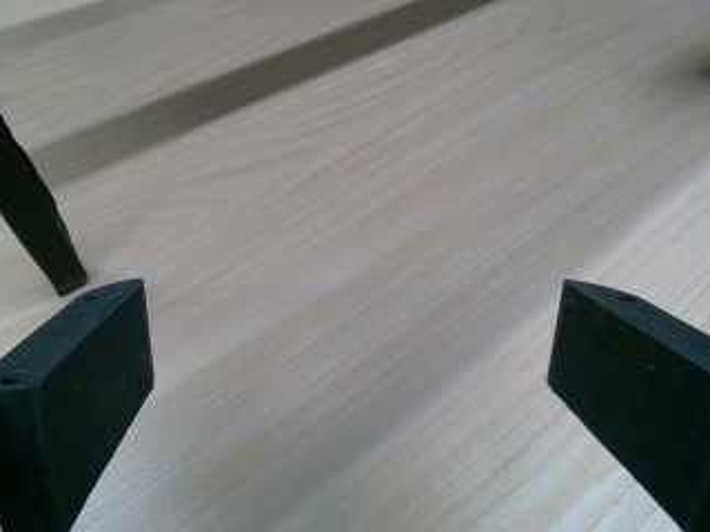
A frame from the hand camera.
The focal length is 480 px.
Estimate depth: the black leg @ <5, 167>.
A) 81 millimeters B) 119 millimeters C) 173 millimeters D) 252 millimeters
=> C) 173 millimeters
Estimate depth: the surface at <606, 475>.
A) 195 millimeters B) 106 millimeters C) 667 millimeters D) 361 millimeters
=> A) 195 millimeters
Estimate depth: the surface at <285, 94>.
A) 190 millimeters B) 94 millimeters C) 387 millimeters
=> C) 387 millimeters
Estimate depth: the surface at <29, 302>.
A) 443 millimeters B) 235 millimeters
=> B) 235 millimeters
